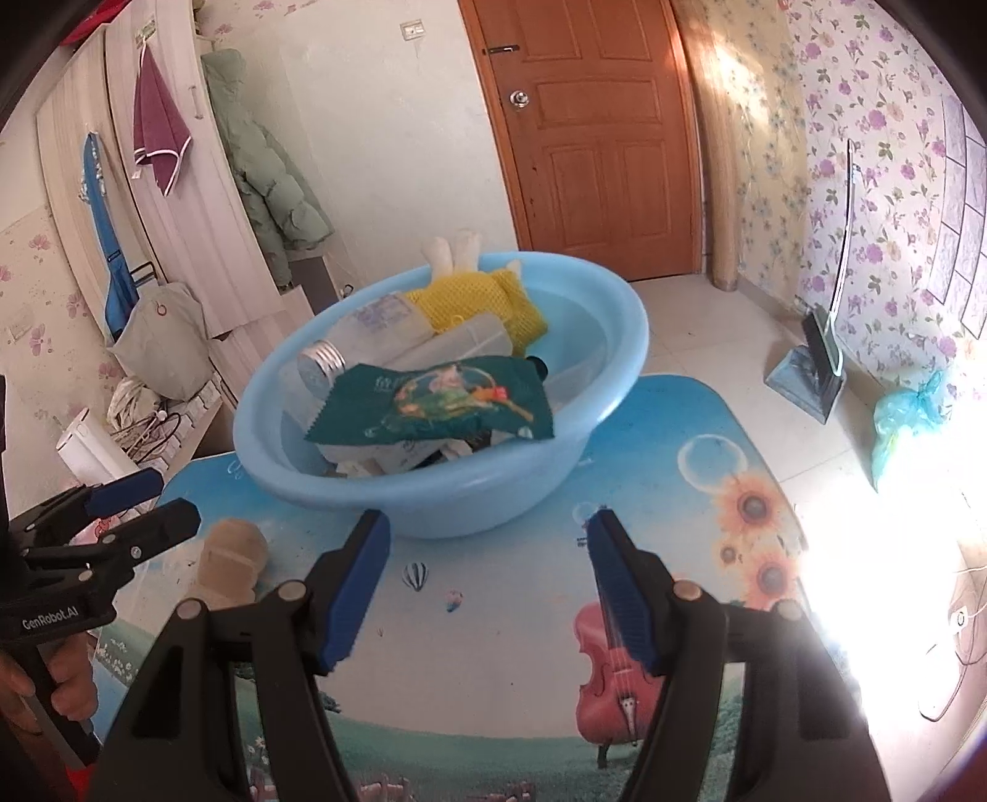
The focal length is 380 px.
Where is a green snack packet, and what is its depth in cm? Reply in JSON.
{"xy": [461, 399], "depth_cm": 12.8}
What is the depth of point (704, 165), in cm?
118.4
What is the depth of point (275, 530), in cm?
24.4
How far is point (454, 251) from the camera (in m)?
0.274
